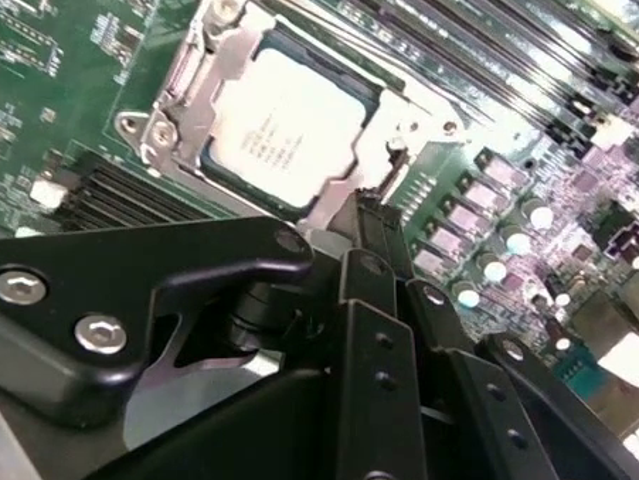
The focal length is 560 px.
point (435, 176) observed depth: 0.200 meters
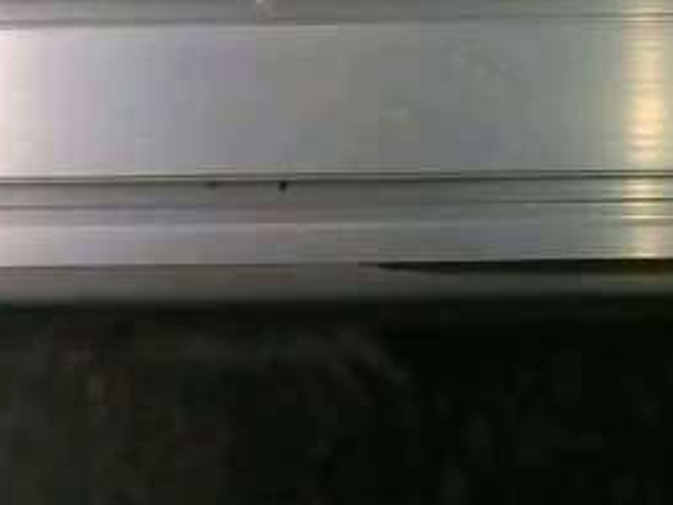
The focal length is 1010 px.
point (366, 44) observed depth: 0.209 meters
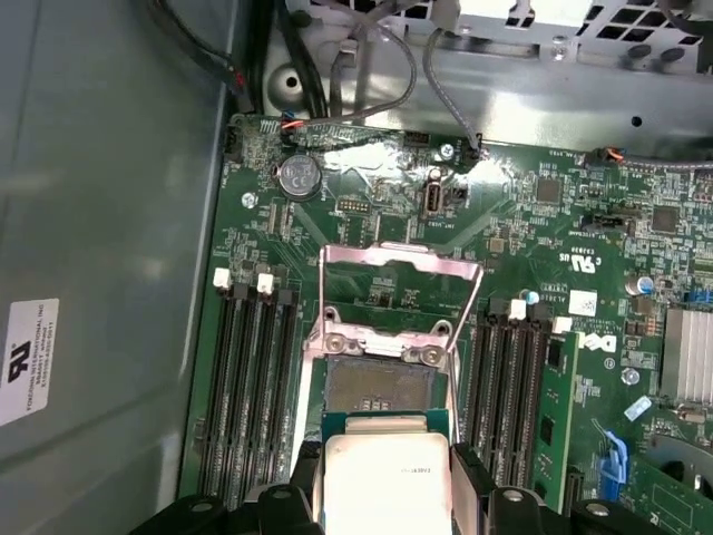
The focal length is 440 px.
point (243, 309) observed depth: 0.212 meters
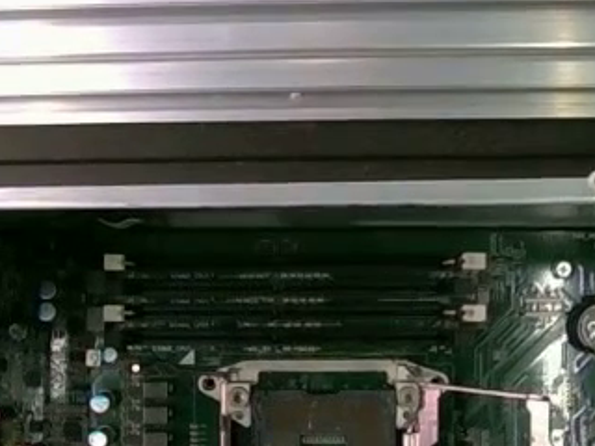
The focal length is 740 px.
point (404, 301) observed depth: 0.302 meters
